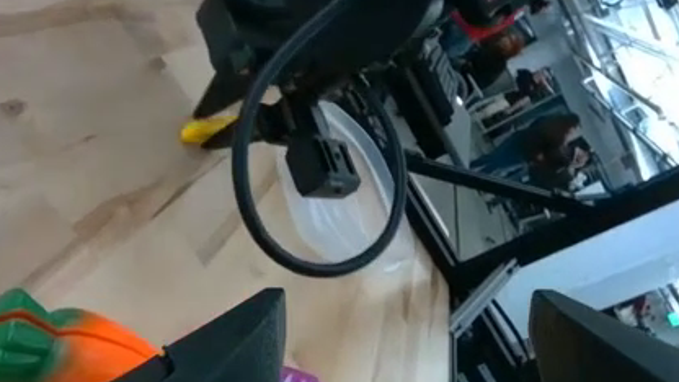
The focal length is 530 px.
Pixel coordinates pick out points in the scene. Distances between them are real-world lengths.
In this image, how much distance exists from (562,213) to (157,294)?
0.61m

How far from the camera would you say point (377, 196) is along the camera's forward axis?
60.4 cm

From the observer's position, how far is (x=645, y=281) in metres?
3.46

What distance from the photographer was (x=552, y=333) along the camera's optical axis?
9.3 centimetres

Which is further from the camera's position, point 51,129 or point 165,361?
point 51,129

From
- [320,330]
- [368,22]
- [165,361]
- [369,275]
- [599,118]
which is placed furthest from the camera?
[599,118]

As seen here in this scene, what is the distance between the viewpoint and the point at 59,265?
253mm

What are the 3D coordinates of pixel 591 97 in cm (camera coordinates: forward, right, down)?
(443.8, 214.7, -79.7)

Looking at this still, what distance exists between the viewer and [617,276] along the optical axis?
3476 mm

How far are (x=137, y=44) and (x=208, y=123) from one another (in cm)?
7.4

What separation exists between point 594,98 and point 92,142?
15.744 feet

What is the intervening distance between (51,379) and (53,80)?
7.10 inches

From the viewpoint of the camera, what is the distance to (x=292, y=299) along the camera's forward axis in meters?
0.41

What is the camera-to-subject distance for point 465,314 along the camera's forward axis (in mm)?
727

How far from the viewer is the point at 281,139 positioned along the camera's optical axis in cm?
33.1

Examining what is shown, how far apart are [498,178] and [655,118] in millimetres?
4319

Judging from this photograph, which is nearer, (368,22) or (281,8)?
(368,22)

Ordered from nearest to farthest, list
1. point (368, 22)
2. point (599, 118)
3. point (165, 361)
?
1. point (165, 361)
2. point (368, 22)
3. point (599, 118)

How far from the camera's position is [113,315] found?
0.869 ft

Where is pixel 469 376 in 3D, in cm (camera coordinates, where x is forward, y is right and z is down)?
(83.4, 21.1, 30.1)

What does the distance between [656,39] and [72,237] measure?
507.1 centimetres

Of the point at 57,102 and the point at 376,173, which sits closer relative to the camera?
the point at 57,102

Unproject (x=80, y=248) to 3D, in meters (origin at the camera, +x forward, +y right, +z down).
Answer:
(0.267, -0.129, 0.029)
